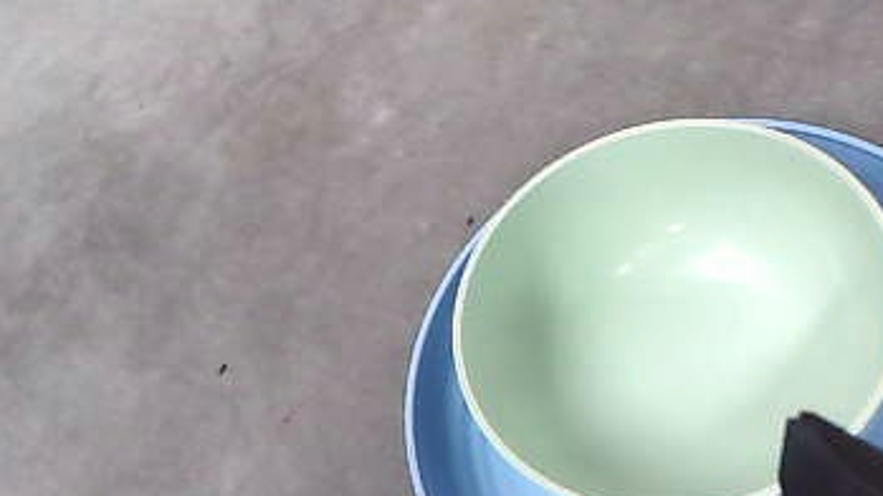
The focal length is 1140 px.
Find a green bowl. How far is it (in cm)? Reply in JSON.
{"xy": [691, 282], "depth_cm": 40.8}
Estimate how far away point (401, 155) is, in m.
0.502
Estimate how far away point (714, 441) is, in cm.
37.4
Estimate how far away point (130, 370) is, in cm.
49.9
